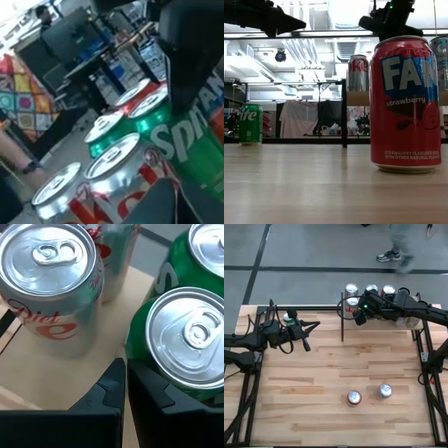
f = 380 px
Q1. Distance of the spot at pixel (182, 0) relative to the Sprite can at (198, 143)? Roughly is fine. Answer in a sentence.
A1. I get 7 inches.

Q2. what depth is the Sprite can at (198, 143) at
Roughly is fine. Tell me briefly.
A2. Around 14 inches.

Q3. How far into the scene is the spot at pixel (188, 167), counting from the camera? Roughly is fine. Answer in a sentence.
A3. Its depth is about 14 inches.

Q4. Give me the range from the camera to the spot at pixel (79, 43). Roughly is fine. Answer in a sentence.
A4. The depth is 160 inches.

